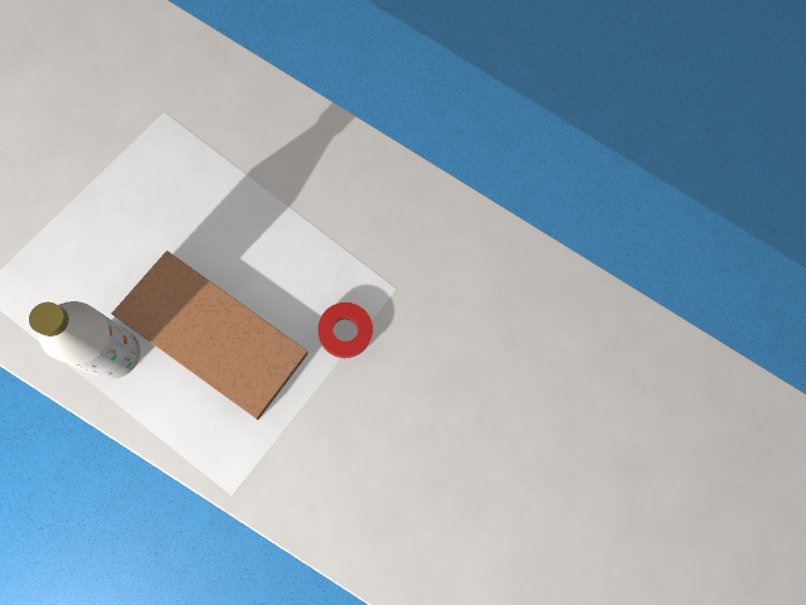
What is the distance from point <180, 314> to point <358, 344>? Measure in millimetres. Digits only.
218

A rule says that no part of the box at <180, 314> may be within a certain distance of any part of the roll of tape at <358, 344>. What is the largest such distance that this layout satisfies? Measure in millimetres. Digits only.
20

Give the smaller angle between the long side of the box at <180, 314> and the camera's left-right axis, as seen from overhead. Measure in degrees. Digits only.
35

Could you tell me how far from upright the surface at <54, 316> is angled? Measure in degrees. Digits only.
89

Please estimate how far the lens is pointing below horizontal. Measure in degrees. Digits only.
74

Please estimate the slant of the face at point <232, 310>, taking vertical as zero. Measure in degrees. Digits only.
90

